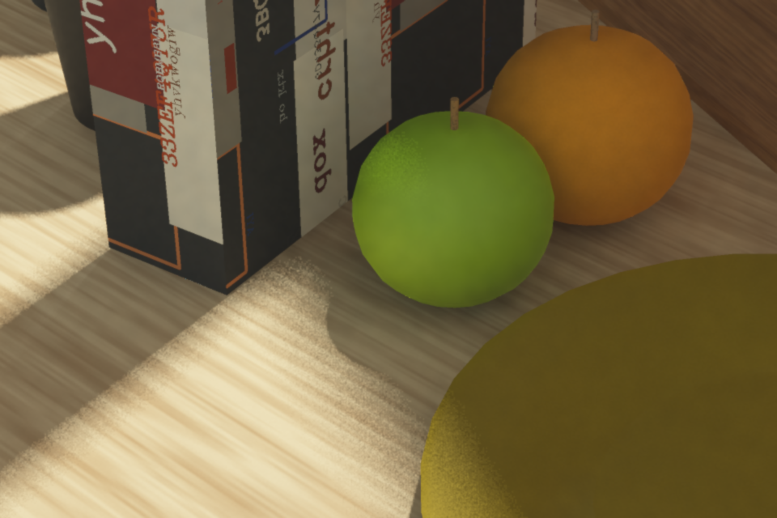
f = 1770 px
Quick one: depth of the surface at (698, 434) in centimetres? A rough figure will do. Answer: approx. 50 cm
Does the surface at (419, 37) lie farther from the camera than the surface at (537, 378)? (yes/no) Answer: yes
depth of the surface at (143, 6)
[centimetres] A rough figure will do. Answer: approx. 53 cm
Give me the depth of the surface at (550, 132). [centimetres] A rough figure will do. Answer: approx. 56 cm
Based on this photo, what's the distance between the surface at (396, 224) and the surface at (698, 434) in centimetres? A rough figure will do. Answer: approx. 11 cm
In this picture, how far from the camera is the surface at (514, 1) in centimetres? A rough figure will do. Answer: approx. 67 cm
